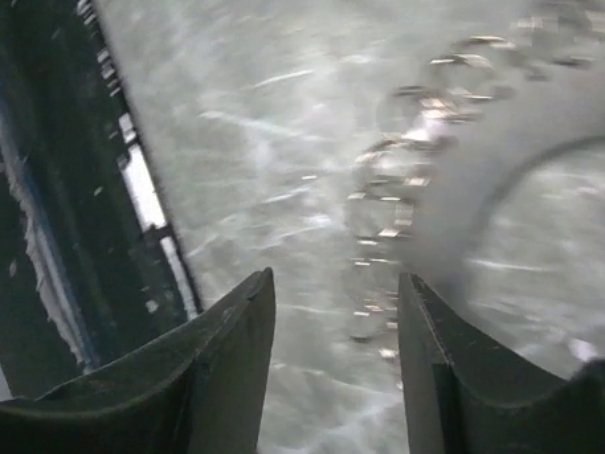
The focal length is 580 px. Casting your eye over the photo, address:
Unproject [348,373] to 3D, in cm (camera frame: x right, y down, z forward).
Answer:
(1.8, 5.4, 21.3)

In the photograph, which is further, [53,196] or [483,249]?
[53,196]

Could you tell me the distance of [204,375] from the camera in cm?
8.5

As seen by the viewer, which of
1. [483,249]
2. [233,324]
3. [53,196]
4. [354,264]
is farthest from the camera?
[53,196]

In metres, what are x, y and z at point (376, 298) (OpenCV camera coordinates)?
(0.027, 0.025, 0.204)

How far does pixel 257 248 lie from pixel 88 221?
0.268 ft

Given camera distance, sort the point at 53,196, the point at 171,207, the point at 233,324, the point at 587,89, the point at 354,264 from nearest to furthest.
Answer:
the point at 233,324
the point at 587,89
the point at 354,264
the point at 171,207
the point at 53,196

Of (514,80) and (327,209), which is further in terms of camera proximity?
(327,209)

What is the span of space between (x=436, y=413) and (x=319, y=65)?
15.2cm

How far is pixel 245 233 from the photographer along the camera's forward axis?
0.737ft

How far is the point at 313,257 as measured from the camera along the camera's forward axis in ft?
0.700

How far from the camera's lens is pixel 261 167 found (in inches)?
8.58

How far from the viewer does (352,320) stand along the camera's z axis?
21.0cm

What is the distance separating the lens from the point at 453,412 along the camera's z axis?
64mm

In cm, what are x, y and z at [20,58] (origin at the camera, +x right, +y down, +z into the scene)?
(-12.2, -7.3, 25.9)

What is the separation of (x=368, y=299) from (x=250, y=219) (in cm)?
5.5

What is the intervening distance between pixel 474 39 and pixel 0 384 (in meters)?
0.267

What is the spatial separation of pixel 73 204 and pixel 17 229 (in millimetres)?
34

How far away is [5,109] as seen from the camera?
0.266 m

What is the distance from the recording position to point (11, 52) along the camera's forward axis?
26.1 cm

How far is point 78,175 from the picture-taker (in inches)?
10.03

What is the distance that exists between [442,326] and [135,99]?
0.181m
